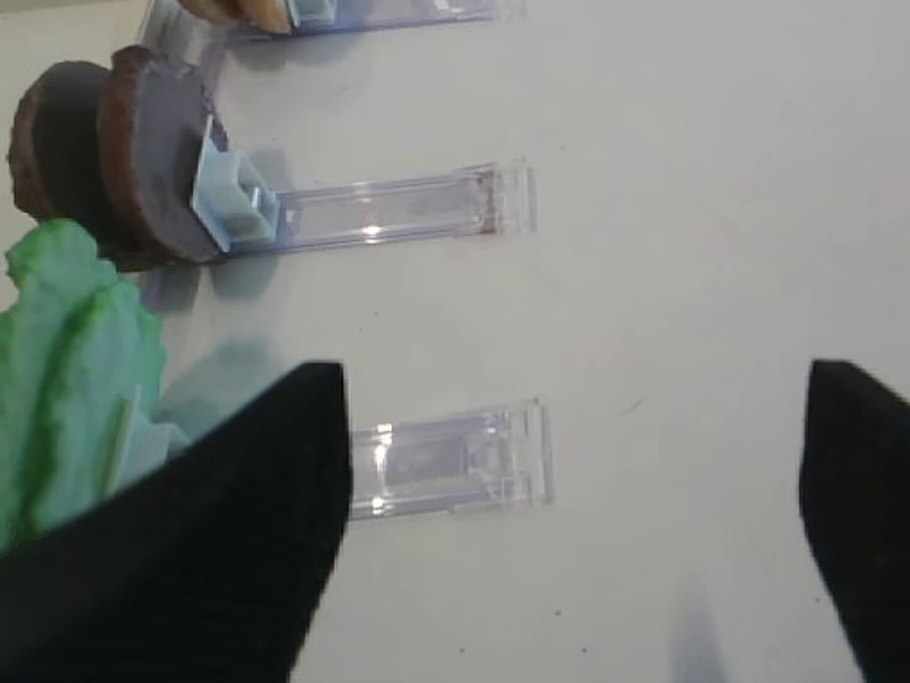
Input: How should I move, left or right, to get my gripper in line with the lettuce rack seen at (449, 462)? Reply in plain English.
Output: Left, as far as I can tell.
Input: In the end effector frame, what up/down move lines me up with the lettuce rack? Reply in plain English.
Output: I'd say 0.12 m down.
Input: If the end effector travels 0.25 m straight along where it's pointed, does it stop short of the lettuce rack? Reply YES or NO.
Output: NO.
